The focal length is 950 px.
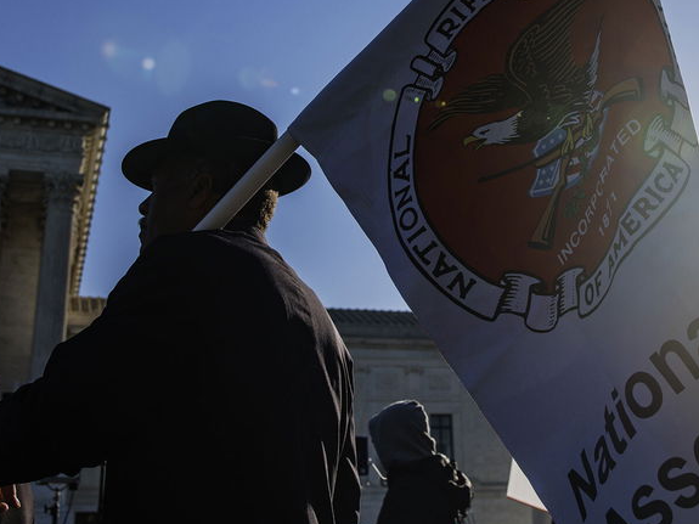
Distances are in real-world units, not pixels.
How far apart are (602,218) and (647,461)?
0.65 metres

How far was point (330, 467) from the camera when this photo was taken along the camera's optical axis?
2261mm

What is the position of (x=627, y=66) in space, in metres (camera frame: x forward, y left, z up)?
(2.70, -0.81, 0.57)

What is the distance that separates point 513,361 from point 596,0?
1.13 meters

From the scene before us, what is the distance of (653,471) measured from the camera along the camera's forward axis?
230 cm

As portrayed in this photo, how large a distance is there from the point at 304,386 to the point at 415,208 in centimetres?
70

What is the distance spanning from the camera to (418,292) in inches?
101

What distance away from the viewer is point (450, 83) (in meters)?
2.68

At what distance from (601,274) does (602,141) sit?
1.33 ft

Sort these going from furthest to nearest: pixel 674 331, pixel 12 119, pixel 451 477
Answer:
pixel 12 119, pixel 451 477, pixel 674 331

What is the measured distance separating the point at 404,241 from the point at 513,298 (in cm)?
33

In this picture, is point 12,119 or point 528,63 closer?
point 528,63

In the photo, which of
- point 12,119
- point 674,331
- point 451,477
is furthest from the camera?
point 12,119

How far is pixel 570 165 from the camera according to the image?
2.64 m

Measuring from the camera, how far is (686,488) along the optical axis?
7.49ft

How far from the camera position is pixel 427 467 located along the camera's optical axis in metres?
4.52

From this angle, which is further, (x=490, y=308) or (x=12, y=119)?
(x=12, y=119)

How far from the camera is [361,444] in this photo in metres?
37.1

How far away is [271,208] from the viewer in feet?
8.40

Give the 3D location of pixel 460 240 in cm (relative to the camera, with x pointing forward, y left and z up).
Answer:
(258, -30, 6)

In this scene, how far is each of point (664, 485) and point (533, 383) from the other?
1.27 ft

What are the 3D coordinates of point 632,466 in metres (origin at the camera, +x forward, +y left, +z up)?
(2.31, -0.68, -0.49)
